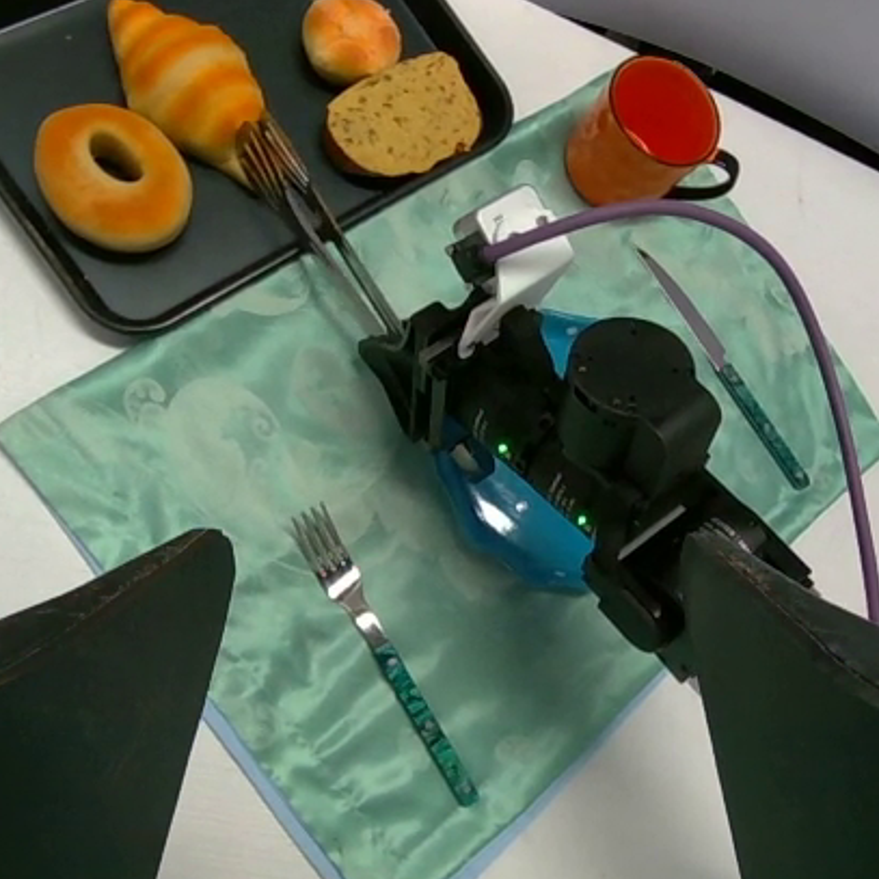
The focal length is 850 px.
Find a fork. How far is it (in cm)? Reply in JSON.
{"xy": [318, 541], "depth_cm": 53.3}
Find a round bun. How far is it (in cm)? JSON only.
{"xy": [113, 178], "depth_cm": 52.2}
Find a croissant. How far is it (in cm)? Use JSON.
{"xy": [184, 72], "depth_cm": 51.9}
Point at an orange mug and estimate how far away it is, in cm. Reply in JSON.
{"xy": [651, 130], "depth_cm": 58.9}
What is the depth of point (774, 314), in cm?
69.4
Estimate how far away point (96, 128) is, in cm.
50.5
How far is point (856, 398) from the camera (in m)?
0.70
